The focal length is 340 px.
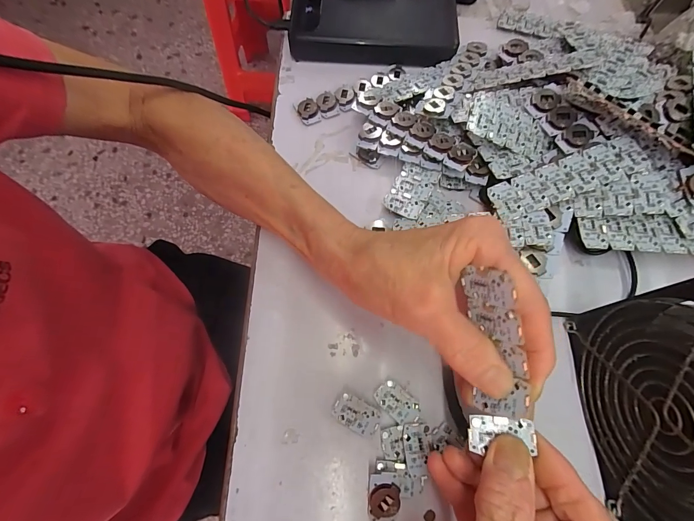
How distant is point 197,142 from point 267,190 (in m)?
0.07

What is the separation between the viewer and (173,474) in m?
0.33

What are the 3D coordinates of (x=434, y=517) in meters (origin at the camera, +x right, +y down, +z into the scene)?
(0.051, 0.150, 0.201)

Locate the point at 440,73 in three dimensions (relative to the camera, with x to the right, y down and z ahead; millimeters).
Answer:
(83, -166, 303)

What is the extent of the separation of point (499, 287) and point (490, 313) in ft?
0.06

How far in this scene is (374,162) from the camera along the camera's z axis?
0.921 ft

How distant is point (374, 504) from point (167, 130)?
0.28 m

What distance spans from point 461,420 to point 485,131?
201mm

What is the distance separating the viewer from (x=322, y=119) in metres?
0.30

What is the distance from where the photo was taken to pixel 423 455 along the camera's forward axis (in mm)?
203

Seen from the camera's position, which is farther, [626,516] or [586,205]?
[586,205]

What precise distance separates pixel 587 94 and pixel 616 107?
0.91 inches

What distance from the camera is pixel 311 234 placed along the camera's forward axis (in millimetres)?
195

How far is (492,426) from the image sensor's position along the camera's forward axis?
16.3 centimetres

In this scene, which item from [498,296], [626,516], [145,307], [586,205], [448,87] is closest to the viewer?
[498,296]

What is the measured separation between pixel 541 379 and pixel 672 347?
0.233 feet

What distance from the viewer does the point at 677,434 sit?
0.16m

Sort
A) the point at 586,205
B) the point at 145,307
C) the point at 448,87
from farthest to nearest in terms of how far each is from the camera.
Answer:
the point at 145,307
the point at 448,87
the point at 586,205

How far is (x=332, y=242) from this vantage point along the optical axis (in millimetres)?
185

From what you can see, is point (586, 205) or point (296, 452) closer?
point (296, 452)

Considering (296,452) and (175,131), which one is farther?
(175,131)

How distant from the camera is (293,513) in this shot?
0.20 m

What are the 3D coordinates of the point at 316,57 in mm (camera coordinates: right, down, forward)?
(-29, -192, 323)
